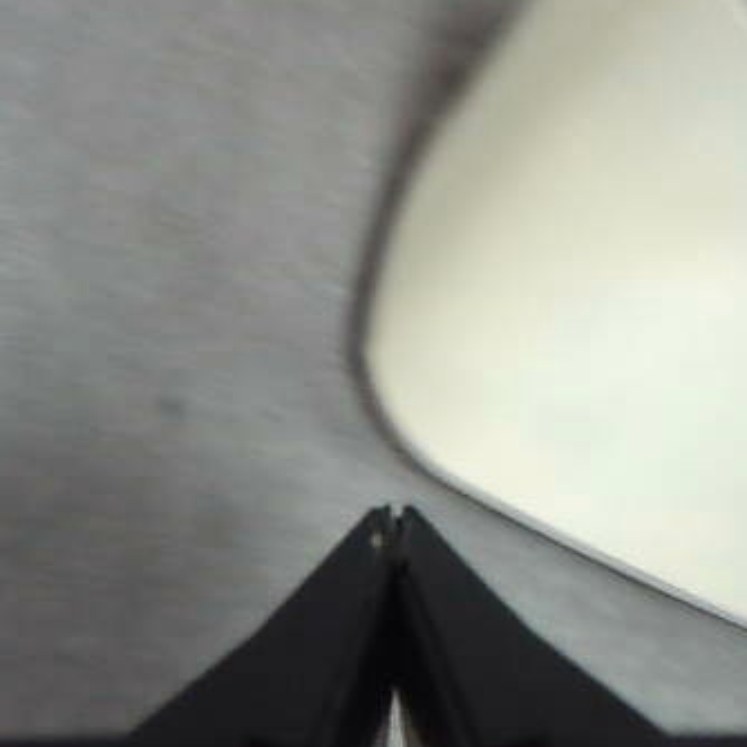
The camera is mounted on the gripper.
left or right of the gripper, the toaster @ (x=712, y=358)? -> Right
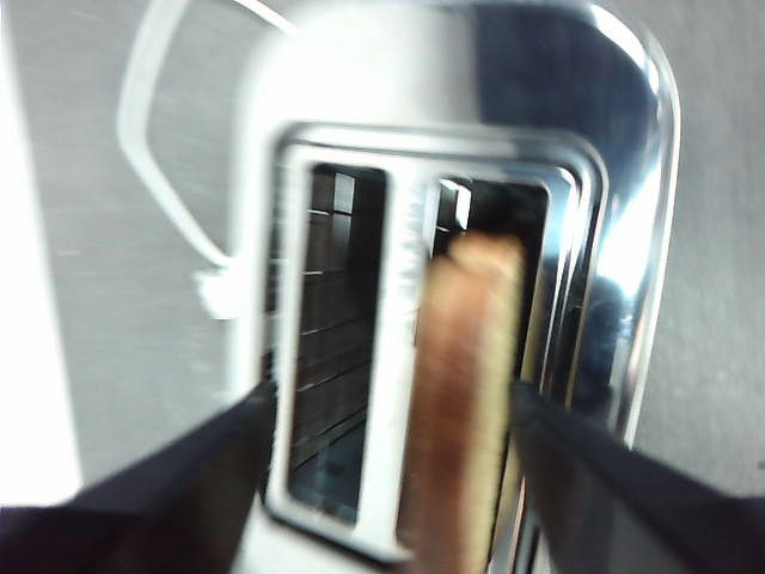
left or right of the gripper, the bread @ (x=465, y=383)? -> Right
